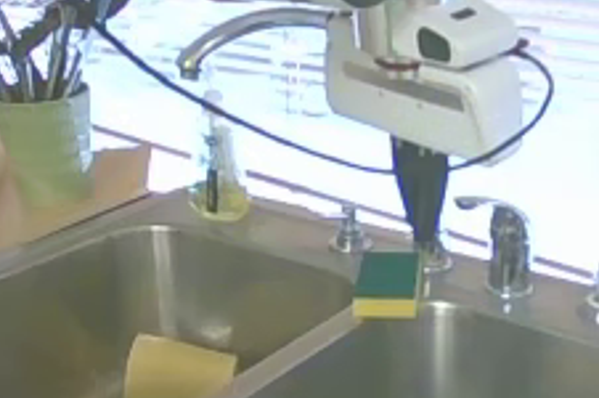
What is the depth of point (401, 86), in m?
0.822
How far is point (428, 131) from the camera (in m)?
0.814
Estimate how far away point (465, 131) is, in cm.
77.9
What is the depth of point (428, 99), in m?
0.799
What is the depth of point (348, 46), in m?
0.851
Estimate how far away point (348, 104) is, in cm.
88.4
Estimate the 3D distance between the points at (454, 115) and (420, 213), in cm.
12.1
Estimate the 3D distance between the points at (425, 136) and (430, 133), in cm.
0.8
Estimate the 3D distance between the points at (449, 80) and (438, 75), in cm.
1.1
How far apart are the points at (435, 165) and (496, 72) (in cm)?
11.5
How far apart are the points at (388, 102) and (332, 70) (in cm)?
7.3
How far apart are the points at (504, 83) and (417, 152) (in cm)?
11.6
